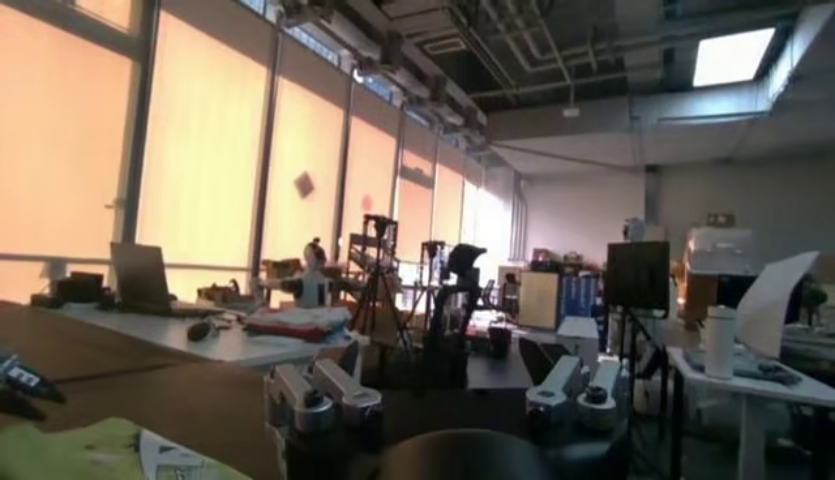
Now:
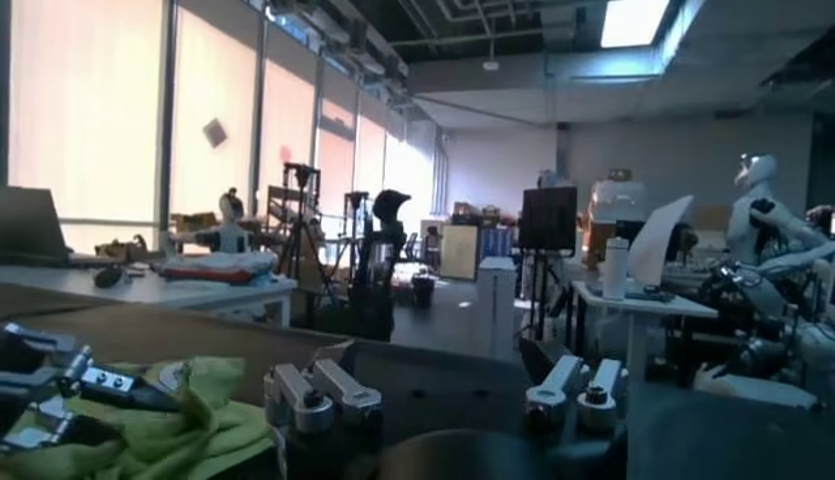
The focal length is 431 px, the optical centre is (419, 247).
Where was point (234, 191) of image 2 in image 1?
[317, 240]
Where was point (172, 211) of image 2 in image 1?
[264, 257]
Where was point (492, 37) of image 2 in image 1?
[572, 83]
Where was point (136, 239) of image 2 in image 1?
[231, 283]
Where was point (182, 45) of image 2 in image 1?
[280, 108]
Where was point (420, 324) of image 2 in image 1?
[496, 376]
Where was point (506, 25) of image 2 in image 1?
[587, 71]
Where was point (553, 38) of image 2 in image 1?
[638, 81]
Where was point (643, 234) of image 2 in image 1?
[754, 292]
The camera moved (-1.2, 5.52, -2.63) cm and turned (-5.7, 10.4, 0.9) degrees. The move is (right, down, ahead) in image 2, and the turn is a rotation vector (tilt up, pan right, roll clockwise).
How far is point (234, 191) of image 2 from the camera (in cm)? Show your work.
Same point in image 1: (317, 240)
Lens distortion: small
Corrected for the turn = (317, 240) rotated by (5.7, -10.4, -0.9) degrees = (228, 197)
Parallax in x = 228 − 234 = -6 px, too small to triangulate
Estimated depth ≈ 328.0 cm
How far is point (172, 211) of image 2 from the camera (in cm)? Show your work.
Same point in image 1: (264, 257)
Lens distortion: small
Corrected for the turn = (264, 257) rotated by (5.7, -10.4, -0.9) degrees = (168, 216)
Parallax in y = 216 − 211 = 5 px, too small to triangulate
Estimated depth ≈ 432.1 cm
